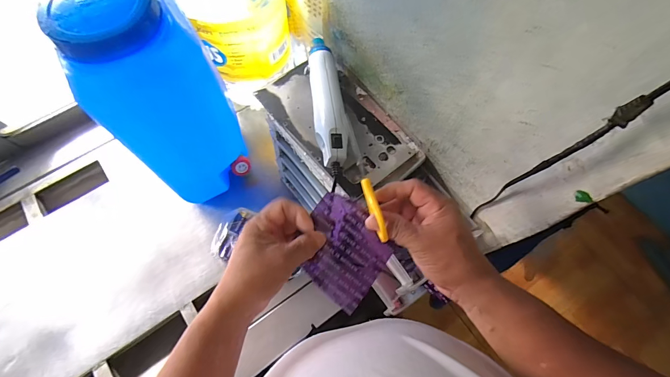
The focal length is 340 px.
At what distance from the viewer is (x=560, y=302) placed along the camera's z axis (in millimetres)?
1206

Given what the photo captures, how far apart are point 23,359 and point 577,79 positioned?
902 mm

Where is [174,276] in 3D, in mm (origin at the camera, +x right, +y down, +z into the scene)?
(-309, 170, 655)

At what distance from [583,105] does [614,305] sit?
1.348 meters

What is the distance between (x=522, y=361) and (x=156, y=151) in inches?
21.32

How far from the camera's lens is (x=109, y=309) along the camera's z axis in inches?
24.99

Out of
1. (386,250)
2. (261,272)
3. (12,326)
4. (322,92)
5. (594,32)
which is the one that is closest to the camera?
(594,32)

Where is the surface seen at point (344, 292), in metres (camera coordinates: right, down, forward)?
(0.010, 0.109, 0.358)

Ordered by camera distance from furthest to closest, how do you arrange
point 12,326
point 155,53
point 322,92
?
point 12,326
point 322,92
point 155,53

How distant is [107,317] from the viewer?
0.630m

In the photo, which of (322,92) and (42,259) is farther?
(42,259)

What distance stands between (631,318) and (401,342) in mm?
1384

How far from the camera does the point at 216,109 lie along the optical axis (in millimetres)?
546

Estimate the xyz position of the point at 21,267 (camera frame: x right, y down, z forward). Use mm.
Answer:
(-611, 154, 661)

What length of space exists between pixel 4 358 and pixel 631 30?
95.2 centimetres

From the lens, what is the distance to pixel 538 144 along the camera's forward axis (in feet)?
1.078

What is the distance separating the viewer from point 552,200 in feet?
1.171

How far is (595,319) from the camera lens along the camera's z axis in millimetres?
1259

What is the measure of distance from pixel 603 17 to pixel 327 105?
314 mm

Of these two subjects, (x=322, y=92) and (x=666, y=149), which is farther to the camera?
(x=322, y=92)

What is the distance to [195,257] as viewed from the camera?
26.19 inches

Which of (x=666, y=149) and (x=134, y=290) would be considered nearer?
(x=666, y=149)

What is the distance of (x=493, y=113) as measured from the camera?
0.356m
